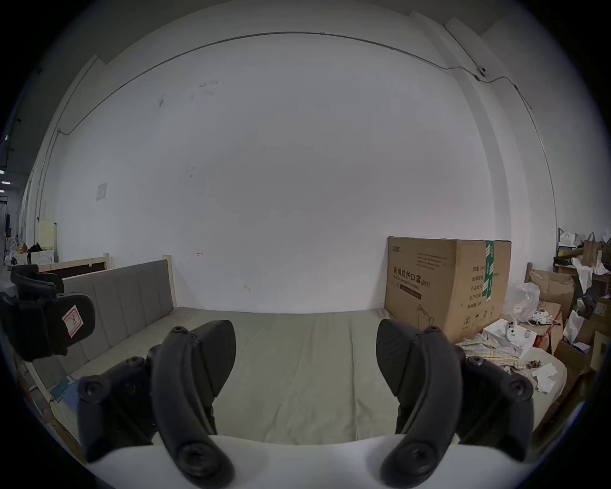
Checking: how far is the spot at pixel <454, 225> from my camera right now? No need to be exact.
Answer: About 111 cm from the camera.
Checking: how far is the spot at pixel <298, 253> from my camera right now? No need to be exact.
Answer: About 110 cm from the camera.
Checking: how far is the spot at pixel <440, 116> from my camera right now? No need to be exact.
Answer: About 104 cm from the camera.
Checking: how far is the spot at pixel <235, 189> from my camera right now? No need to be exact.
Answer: About 106 cm from the camera.
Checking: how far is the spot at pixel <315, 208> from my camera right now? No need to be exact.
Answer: About 109 cm from the camera.
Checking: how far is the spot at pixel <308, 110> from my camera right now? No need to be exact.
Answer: About 105 cm from the camera.
